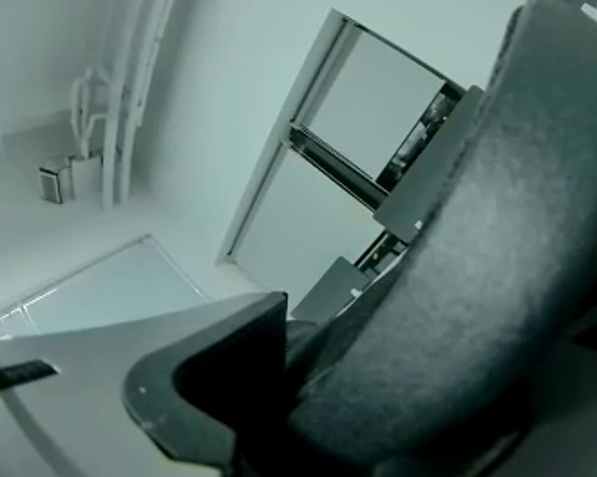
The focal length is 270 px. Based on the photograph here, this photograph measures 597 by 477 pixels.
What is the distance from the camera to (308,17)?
1037 mm

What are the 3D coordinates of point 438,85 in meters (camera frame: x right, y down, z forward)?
(0.673, -0.707, 1.060)

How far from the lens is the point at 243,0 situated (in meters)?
1.15

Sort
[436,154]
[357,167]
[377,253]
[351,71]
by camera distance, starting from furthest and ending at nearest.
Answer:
[377,253] > [357,167] > [351,71] > [436,154]

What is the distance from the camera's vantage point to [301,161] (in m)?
1.62

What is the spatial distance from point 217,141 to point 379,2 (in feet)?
4.24

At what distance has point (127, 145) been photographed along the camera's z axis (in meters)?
1.87

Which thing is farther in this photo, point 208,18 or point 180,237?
point 180,237

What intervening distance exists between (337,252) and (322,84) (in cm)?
105.2

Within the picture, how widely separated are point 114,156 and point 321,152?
170.1cm

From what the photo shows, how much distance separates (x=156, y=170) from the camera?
7.452ft

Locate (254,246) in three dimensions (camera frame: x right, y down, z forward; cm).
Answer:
(-34.7, 6.8, 220.1)

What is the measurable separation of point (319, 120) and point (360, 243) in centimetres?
78.7

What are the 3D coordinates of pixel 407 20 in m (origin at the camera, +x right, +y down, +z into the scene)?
(0.451, -0.891, 0.842)

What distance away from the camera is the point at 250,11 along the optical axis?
116.5cm

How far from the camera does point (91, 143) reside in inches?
76.24

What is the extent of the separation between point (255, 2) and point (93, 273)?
7.174 feet

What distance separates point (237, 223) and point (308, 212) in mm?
616

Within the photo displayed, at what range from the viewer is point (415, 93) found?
1133 millimetres

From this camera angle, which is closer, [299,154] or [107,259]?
[299,154]

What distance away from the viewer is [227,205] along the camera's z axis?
1.95 metres

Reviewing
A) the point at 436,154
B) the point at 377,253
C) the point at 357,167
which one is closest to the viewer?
the point at 436,154
